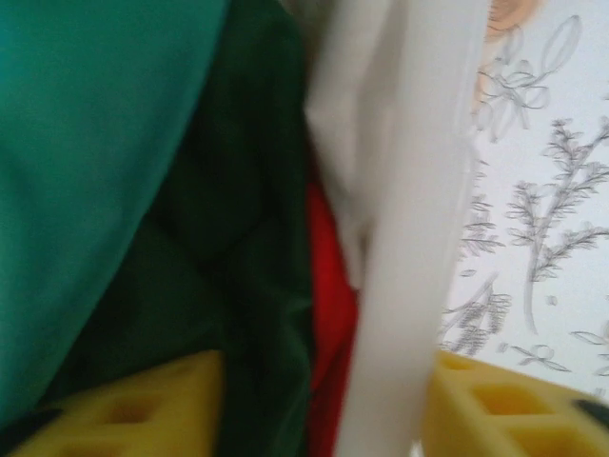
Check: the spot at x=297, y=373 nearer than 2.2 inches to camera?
no
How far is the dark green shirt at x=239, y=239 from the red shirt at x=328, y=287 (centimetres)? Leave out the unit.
2.5
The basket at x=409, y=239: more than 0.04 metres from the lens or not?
yes
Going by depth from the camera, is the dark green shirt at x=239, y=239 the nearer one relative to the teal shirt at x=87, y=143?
no
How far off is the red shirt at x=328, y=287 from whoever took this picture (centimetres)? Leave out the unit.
9.0
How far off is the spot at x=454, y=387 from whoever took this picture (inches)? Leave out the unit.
2.7
